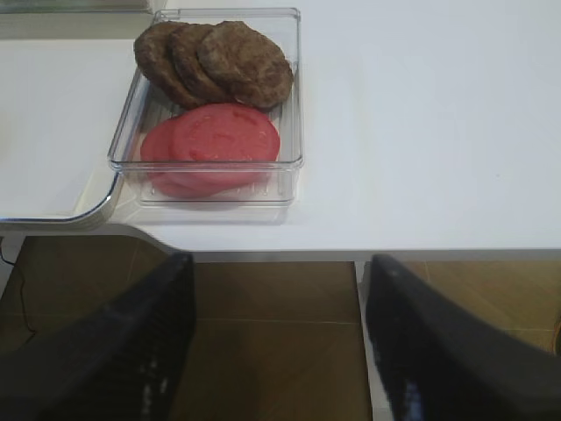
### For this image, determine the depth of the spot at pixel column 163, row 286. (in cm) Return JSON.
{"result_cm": 9.6}

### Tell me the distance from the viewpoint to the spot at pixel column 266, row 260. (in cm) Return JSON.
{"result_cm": 31.6}

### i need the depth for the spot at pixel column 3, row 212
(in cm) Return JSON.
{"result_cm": 32.1}

